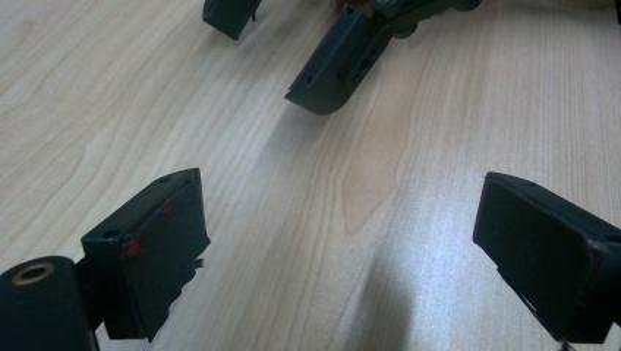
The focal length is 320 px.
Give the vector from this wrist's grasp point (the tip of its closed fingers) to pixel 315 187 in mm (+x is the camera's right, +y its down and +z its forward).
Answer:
(-7, -2, 33)

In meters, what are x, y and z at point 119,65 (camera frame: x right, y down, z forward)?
(-0.109, -0.063, 0.179)

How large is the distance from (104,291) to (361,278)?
0.298 ft

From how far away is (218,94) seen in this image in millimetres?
172

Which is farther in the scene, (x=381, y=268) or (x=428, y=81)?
(x=428, y=81)

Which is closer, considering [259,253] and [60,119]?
[259,253]

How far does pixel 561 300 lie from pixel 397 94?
0.433 feet

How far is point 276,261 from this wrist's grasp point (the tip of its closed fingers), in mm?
39

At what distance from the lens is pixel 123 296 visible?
0.06 m

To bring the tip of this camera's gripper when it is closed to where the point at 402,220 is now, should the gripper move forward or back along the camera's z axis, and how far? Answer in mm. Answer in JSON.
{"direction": "forward", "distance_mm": 27}

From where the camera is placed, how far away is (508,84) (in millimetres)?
185

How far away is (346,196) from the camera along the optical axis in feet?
0.47

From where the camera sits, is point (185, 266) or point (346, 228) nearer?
point (185, 266)

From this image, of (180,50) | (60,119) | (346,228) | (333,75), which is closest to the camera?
(333,75)

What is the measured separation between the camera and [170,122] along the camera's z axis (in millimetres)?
161

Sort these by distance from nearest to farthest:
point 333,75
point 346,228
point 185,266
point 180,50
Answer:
point 185,266 < point 333,75 < point 346,228 < point 180,50

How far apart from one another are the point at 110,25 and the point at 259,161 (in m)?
0.14

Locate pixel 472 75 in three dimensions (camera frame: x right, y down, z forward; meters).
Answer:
(0.095, -0.059, 0.187)

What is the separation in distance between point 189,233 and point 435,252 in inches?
3.93

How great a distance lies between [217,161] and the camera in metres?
0.15

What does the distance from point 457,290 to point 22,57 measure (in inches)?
10.02

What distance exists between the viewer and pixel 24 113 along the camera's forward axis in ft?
0.53

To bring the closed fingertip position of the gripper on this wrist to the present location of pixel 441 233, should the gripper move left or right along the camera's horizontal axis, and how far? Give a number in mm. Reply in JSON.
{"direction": "right", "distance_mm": 47}

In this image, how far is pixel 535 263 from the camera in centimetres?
7.3

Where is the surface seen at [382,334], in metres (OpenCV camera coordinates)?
(0.027, 0.059, 0.118)

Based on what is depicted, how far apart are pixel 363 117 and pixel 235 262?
0.10 meters

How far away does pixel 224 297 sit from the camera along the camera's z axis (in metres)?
0.12
